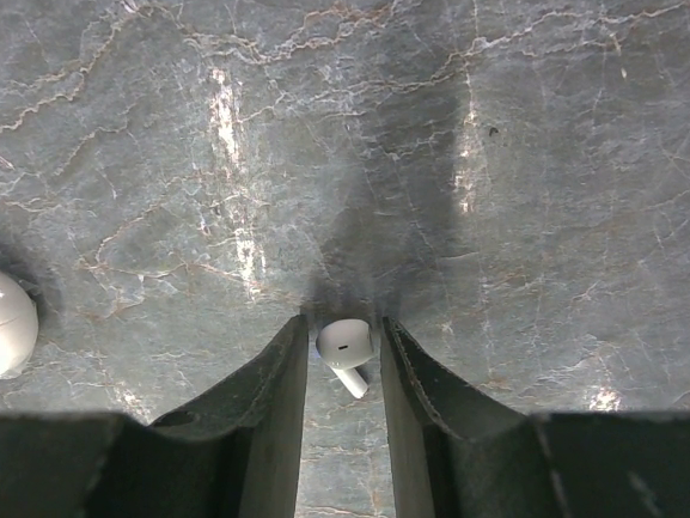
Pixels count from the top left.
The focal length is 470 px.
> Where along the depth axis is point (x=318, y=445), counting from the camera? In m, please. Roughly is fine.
0.18 m from the camera.
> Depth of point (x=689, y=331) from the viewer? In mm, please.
The camera is 142 mm from point (x=689, y=331).
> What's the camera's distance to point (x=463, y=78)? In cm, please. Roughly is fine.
About 12 cm from the camera.
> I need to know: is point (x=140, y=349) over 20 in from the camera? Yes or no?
no
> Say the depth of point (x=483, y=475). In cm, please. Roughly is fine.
Maybe 5 cm.
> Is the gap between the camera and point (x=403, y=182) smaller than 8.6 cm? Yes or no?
no
